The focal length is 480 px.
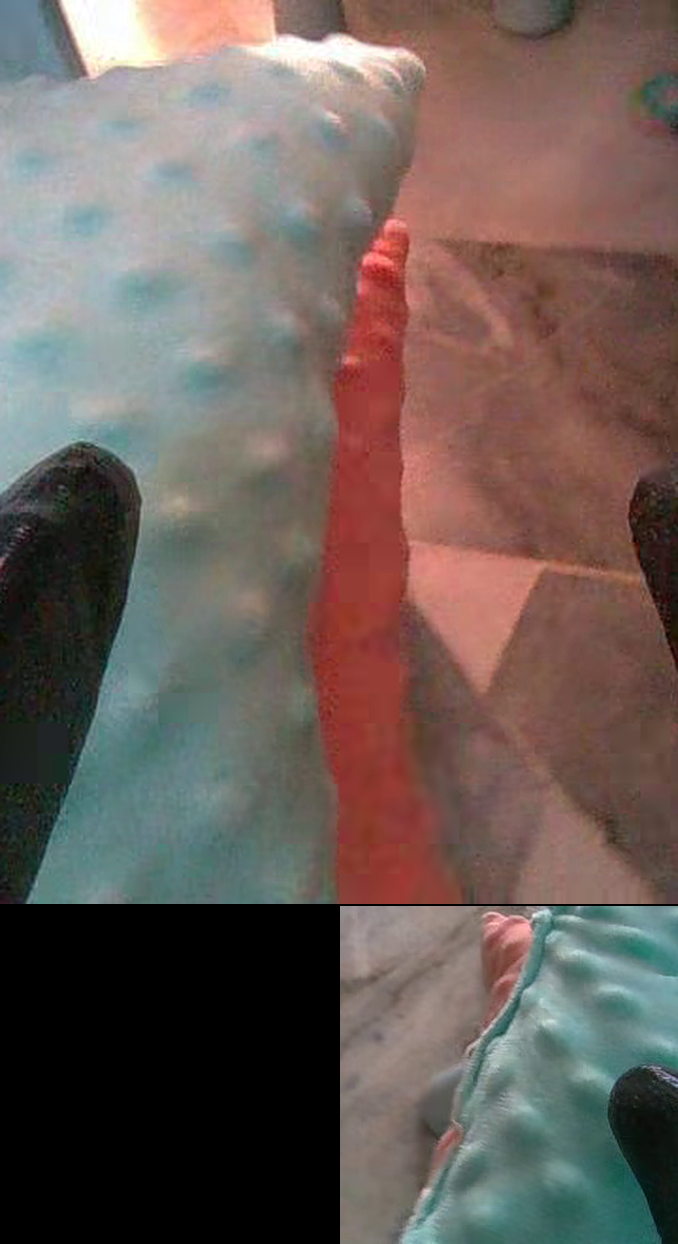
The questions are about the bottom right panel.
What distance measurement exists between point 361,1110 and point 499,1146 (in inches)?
18.02

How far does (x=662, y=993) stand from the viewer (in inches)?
5.41

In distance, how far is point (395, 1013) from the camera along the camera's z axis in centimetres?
62.1

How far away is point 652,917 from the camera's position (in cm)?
15.5

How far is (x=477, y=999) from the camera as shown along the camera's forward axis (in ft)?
2.258

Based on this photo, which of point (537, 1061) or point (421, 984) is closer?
point (537, 1061)

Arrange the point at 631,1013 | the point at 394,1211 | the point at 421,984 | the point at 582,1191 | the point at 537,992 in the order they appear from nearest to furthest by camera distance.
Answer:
1. the point at 582,1191
2. the point at 631,1013
3. the point at 537,992
4. the point at 394,1211
5. the point at 421,984

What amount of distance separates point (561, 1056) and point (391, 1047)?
496 millimetres

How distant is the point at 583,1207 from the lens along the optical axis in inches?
4.37

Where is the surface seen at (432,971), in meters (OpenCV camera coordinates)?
(-0.110, -0.150, 0.672)

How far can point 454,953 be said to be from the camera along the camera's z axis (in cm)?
70.1

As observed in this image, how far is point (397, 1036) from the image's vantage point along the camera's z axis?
0.608m

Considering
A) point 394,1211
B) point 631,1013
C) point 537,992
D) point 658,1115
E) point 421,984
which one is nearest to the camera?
point 658,1115

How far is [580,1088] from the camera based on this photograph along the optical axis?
12.5cm

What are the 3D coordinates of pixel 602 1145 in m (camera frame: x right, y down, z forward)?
(0.022, 0.016, 0.117)

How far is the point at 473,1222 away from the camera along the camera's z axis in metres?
0.118

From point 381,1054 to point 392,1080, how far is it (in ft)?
0.121

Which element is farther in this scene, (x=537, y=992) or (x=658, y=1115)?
(x=537, y=992)

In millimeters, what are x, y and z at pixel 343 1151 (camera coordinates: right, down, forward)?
(-188, 88, 524)

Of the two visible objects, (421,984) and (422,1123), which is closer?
(422,1123)

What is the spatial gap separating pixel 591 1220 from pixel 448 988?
59.3cm

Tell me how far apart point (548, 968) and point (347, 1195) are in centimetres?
43.1

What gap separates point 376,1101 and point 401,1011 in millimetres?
135
